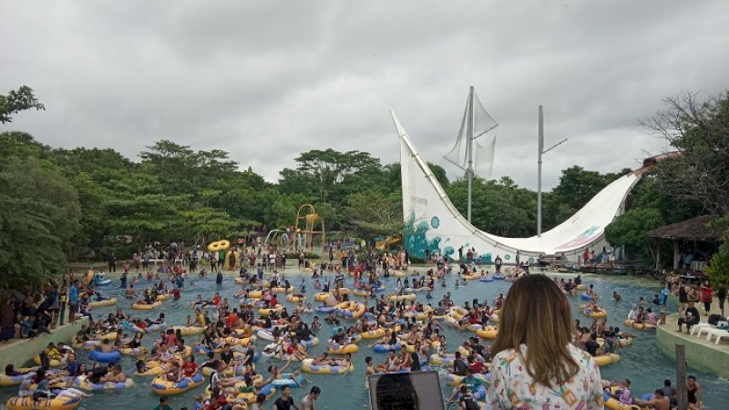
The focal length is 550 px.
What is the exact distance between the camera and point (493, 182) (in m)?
68.8

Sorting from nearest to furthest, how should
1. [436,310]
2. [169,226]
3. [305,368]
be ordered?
[305,368]
[436,310]
[169,226]

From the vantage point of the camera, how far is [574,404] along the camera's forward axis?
7.52 ft

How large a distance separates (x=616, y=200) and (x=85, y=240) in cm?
3913

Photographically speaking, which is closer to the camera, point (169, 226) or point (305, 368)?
point (305, 368)

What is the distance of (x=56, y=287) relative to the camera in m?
18.3

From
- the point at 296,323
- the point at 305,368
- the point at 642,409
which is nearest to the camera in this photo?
the point at 642,409

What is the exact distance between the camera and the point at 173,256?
121 ft

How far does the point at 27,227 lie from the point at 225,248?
21.4m

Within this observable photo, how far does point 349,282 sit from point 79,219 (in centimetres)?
1615

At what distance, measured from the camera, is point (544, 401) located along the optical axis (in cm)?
228

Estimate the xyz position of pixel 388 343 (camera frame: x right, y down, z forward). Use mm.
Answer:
(789, 4511, 17922)

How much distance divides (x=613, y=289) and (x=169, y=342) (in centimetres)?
2465

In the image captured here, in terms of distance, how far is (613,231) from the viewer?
37375mm

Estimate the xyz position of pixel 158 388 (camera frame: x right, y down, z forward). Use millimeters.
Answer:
(-5204, 4630, 13828)

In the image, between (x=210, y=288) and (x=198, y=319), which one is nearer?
(x=198, y=319)

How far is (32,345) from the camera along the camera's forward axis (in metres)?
16.0

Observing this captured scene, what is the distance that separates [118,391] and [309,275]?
2002 cm

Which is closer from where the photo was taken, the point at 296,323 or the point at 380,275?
the point at 296,323

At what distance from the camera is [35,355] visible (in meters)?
16.0

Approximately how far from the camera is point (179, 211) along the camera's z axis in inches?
1585

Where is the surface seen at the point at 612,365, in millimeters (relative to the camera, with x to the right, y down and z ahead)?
(7619, 4935, 16828)

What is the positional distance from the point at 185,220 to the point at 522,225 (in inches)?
1284
